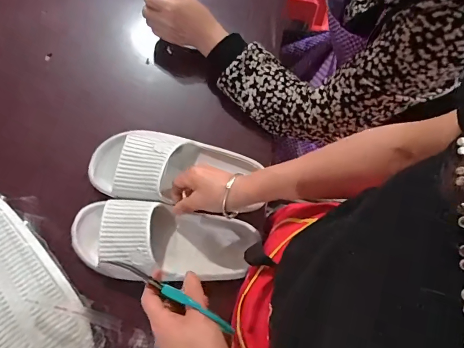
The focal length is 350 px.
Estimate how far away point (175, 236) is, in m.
0.456
